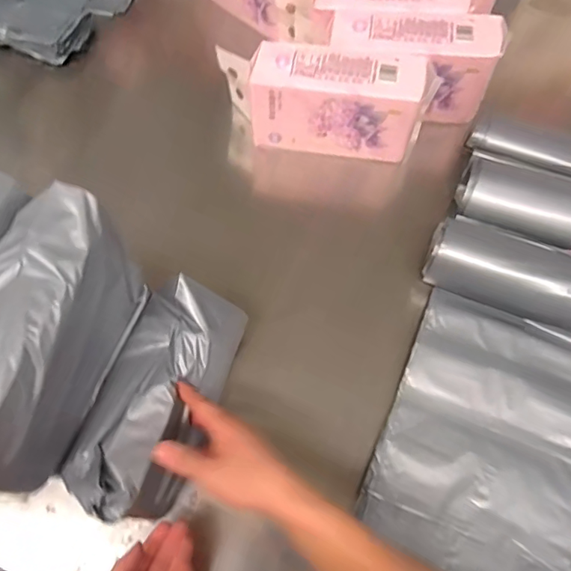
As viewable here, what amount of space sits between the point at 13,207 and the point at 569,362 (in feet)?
2.23

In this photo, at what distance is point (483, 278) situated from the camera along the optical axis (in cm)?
65.6

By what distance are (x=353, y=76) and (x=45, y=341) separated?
56.1 centimetres

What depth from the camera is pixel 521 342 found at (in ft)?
2.19

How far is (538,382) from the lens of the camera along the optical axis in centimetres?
64.2

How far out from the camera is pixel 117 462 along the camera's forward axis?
459mm

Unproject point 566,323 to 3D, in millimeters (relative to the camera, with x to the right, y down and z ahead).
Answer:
(357, 51, 657)

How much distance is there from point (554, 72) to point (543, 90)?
0.199ft

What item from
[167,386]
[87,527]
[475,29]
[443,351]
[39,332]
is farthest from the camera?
[475,29]

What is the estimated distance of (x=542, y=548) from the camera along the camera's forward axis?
0.57 metres

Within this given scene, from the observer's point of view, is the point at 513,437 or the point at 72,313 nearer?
the point at 72,313

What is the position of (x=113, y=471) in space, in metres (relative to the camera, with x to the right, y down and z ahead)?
(-0.169, 0.183, 0.454)

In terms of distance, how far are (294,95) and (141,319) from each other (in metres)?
0.40

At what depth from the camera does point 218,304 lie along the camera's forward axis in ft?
1.82

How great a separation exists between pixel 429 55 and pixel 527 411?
510 mm

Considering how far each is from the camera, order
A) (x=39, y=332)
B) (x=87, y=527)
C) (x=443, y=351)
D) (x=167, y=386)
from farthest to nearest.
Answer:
(x=443, y=351) > (x=87, y=527) > (x=167, y=386) > (x=39, y=332)

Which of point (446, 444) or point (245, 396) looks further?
point (245, 396)

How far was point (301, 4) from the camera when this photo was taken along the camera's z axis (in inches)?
32.40

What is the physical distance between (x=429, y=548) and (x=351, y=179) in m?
0.57

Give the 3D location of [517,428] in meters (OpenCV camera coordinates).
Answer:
(0.285, 0.179, 0.622)

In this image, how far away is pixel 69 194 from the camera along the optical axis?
439 millimetres

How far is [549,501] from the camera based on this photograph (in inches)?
23.19
